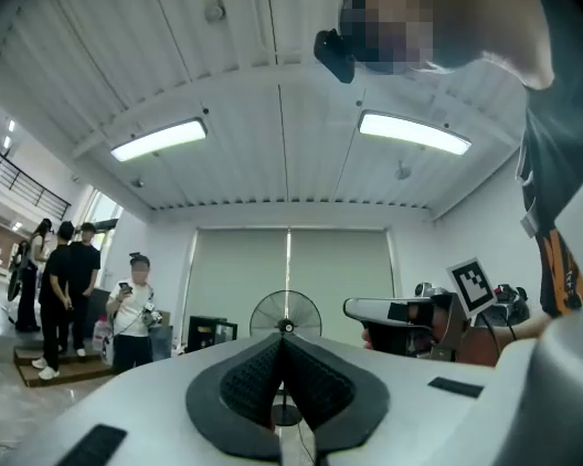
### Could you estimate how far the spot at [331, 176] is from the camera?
approximately 2.20m

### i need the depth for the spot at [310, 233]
approximately 2.86m

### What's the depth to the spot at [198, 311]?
approximately 2.29m

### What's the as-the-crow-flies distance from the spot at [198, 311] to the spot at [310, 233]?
approximately 2.31m

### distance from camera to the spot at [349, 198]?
approximately 2.65m

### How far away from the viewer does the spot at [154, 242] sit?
approximately 2.59m

